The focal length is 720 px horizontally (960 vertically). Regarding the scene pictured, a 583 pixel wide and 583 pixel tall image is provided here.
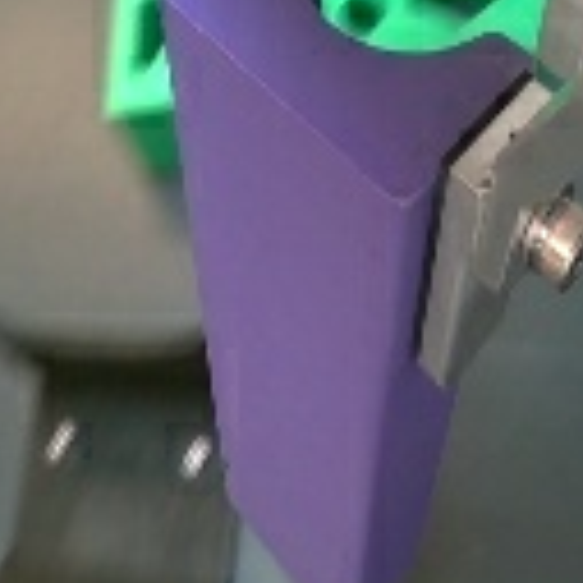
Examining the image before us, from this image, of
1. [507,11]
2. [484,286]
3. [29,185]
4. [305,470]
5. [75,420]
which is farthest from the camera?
[29,185]

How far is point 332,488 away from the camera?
175 millimetres

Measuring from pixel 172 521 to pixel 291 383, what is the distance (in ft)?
0.699

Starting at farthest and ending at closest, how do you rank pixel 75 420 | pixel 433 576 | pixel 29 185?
1. pixel 29 185
2. pixel 75 420
3. pixel 433 576

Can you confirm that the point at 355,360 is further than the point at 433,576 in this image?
No

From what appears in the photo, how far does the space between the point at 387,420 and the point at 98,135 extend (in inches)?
13.29

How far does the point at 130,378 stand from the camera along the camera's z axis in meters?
0.360

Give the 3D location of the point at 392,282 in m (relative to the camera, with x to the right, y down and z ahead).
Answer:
(0.017, -0.001, 0.119)

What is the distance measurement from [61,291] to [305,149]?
0.328 m

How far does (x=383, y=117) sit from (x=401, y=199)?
0.012m

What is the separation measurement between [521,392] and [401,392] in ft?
0.731

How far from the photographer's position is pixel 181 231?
412mm

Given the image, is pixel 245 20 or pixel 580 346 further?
pixel 580 346

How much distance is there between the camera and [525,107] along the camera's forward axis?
4.34 inches

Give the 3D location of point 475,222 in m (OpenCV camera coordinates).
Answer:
(0.027, -0.008, 0.107)

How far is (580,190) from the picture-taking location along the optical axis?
37.5 centimetres

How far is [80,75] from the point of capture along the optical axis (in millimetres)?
460

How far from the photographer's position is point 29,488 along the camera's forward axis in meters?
0.374

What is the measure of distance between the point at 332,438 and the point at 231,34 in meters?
0.073

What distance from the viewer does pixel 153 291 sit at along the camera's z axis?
0.403m

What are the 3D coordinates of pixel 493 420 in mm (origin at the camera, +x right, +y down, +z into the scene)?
(99, 47, 346)

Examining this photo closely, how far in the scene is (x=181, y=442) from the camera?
366mm

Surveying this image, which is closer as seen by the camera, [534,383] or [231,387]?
[231,387]
